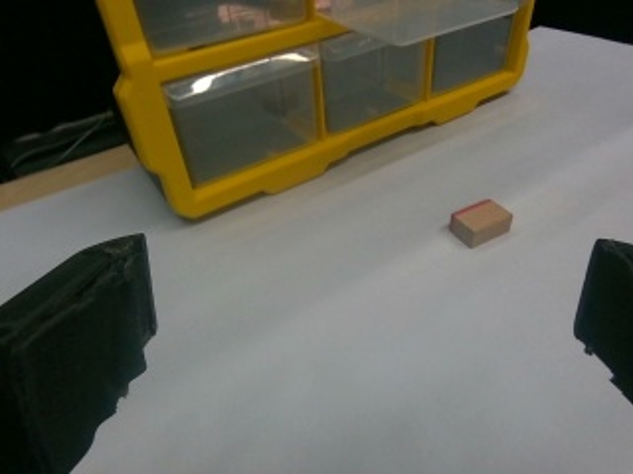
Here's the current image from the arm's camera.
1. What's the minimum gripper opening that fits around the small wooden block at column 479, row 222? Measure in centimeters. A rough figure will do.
3
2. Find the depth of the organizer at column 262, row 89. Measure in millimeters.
309
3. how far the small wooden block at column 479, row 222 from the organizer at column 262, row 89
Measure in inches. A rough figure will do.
7
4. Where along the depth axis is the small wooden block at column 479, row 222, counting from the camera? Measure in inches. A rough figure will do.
11
